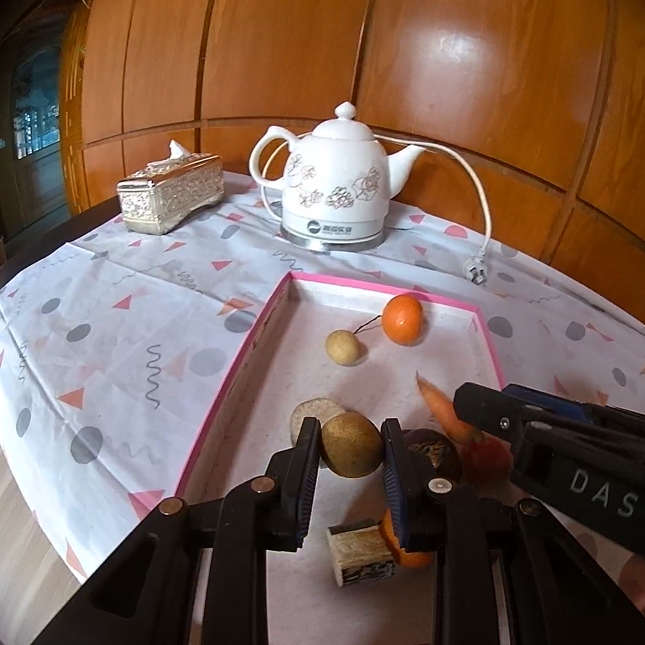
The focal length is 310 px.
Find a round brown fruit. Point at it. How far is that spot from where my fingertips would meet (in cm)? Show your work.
Where the fingertips would meet: pixel (347, 425), depth ~ 13.1 cm
Round brown fruit: pixel (352, 449), depth ~ 10.3 cm
Ahead = object depth - fingertip depth = 10.3 - 13.1 = -2.8 cm
Right of the fingertips ~ 0.2 cm
Down from the fingertips ~ 0.2 cm
Total distance = sqrt(ahead**2 + right**2 + down**2) = sqrt((-2.8)**2 + 0.2**2 + 0.2**2) = 2.8 cm
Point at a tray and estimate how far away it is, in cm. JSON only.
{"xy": [283, 366], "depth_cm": 22.5}
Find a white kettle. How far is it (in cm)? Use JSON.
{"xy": [339, 182], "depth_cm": 32.0}
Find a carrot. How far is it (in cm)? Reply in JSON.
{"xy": [463, 433], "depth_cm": 17.3}
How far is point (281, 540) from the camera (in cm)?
6.4
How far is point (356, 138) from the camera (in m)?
0.310
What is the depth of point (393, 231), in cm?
45.5
